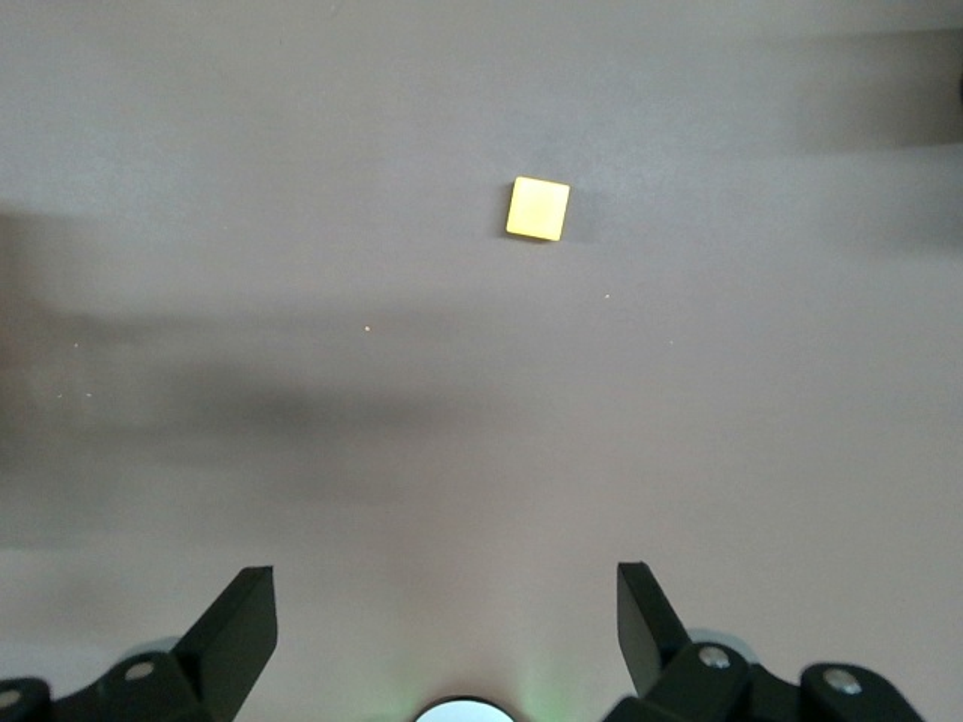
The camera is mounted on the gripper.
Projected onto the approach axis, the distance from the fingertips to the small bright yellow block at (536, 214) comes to 378 millimeters.
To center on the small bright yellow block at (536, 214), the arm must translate right.
